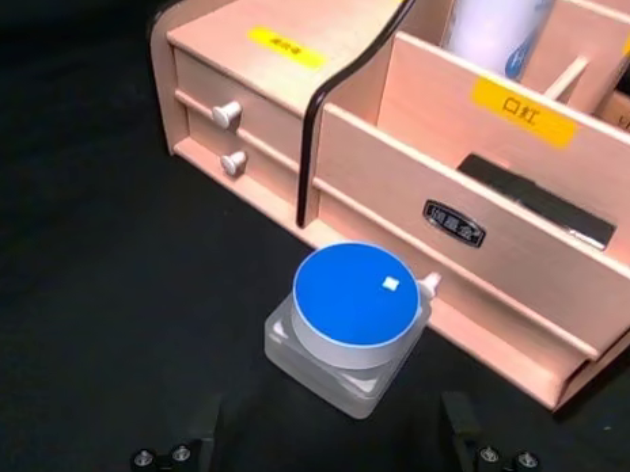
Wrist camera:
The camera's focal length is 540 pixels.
Camera distance of the jar seen at x=353, y=324?
(a) 21.6cm
(b) 30.5cm
Answer: a
Camera distance of the spot at x=112, y=388?
(a) 11.6cm
(b) 51.8cm
(c) 24.6cm
Answer: c
Camera distance of the spot at x=390, y=191?
(a) 17.2cm
(b) 37.1cm
(c) 11.7cm
(d) 25.2cm
Answer: d
Camera distance of the spot at x=136, y=316?
(a) 27.0cm
(b) 14.4cm
(c) 50.9cm
Answer: a
Camera distance of the spot at x=581, y=347?
(a) 22.8cm
(b) 12.7cm
Answer: a
